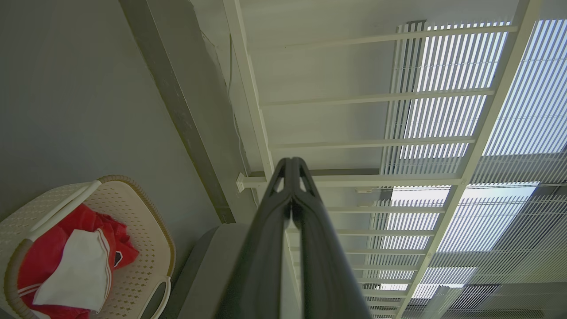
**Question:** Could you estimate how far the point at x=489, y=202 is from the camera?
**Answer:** Maybe 1100 mm.

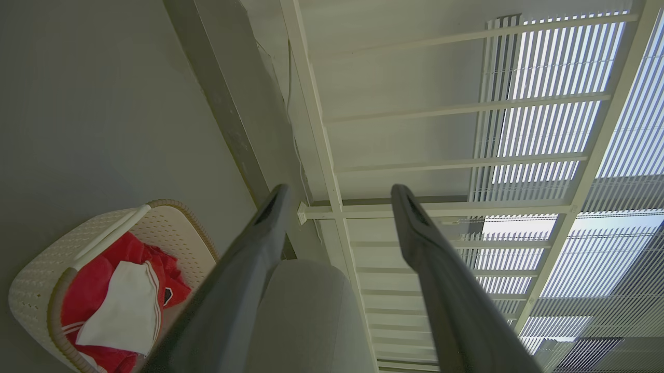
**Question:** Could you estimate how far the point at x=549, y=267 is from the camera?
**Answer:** Maybe 968 mm.

